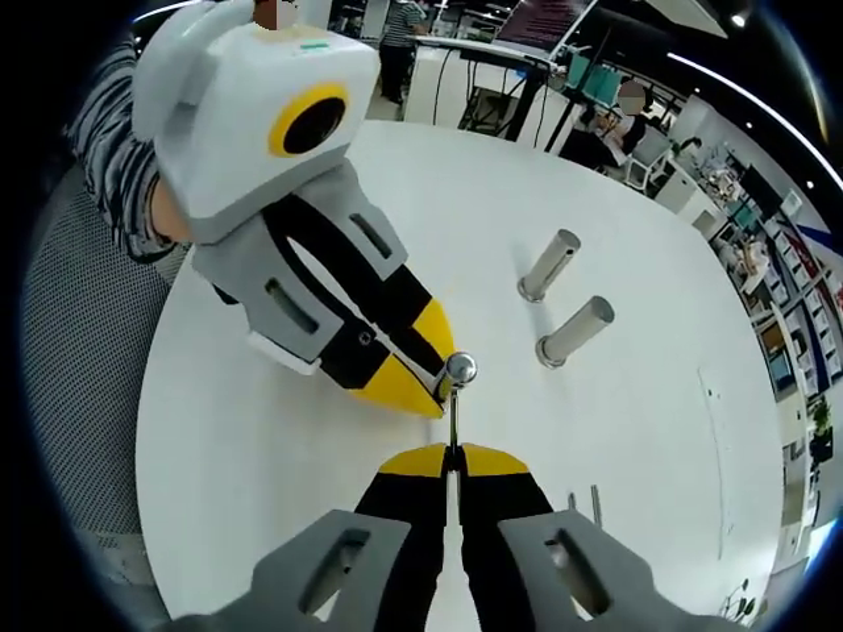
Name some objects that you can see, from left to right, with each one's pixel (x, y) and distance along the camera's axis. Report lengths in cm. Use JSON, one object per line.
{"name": "silver metal cylinder", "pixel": [532, 287], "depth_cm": 21.2}
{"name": "silver metal cylinder", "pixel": [553, 349], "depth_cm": 18.3}

